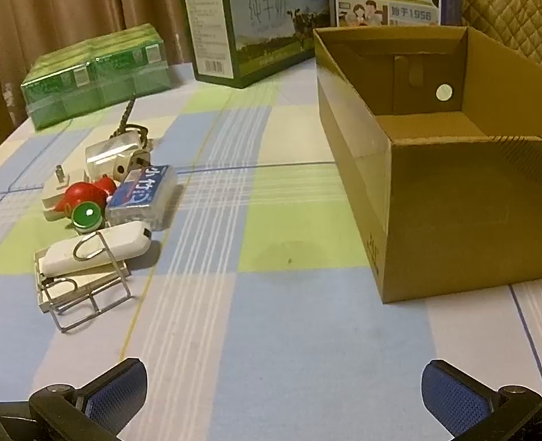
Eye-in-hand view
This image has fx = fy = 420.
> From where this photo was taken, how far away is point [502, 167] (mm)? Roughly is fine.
Approx. 233 mm.
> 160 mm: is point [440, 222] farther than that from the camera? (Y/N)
Y.
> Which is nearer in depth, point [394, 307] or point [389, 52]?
Point [394, 307].
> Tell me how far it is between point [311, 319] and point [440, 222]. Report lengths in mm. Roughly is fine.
Approx. 114 mm.
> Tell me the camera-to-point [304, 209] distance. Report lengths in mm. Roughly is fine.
Approx. 411 mm.
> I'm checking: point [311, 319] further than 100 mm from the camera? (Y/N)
Y.
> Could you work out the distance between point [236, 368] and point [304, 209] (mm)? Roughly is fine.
Approx. 185 mm.
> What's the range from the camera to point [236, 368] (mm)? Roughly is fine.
Approx. 272 mm.
